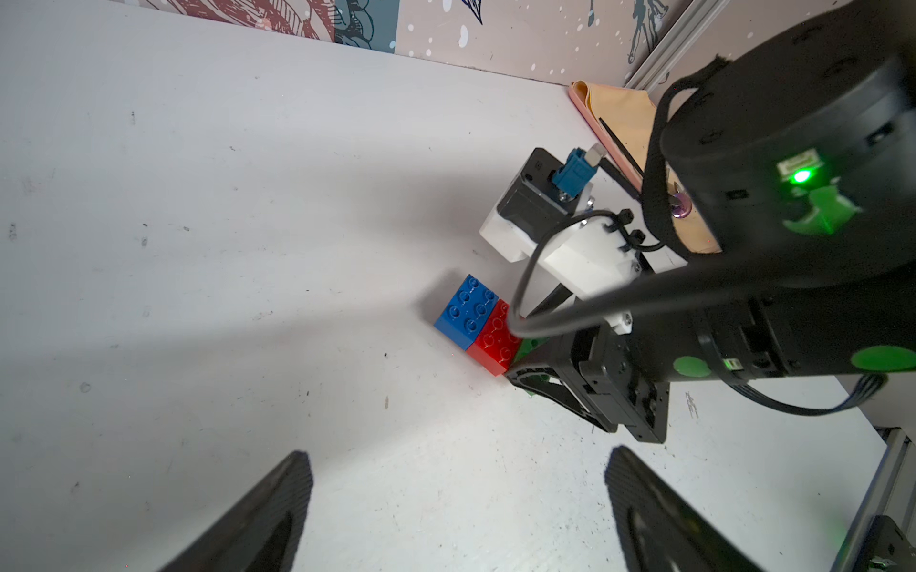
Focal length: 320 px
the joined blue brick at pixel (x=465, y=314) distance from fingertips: 7 in
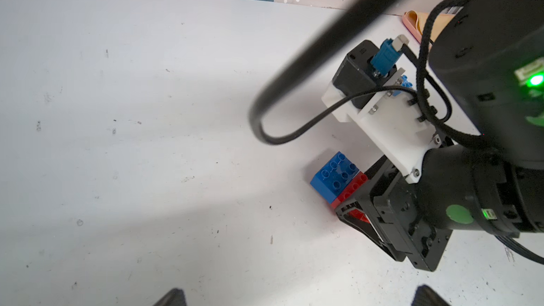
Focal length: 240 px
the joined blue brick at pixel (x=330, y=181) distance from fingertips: 7 in
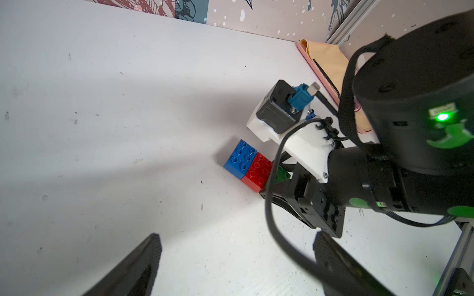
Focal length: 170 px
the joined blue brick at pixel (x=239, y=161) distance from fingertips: 7 in
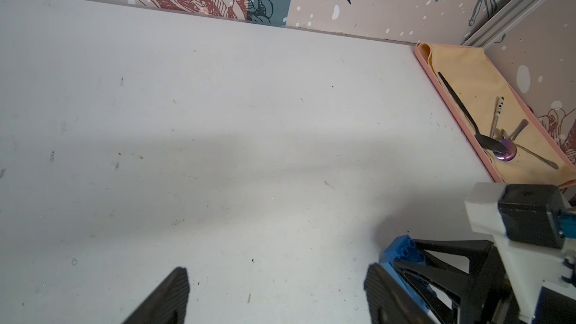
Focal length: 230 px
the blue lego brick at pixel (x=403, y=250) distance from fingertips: 9 in
